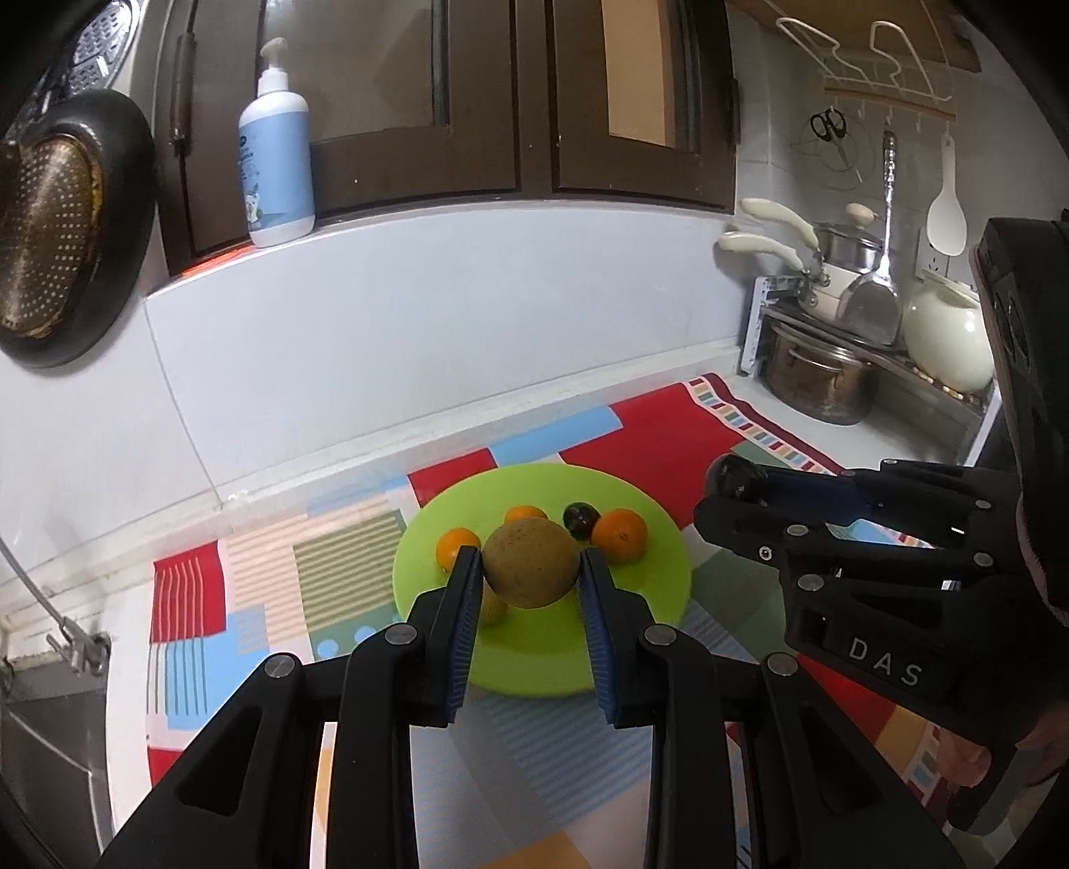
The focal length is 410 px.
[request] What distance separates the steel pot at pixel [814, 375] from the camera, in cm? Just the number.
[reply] 45.0
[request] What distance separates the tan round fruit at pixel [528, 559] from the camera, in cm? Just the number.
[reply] 10.7
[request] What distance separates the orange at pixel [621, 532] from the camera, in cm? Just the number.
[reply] 28.3
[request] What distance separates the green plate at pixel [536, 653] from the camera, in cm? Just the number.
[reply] 23.7
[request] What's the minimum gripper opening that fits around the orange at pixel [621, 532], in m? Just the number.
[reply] 0.041
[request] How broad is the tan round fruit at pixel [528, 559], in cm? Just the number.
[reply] 2.6
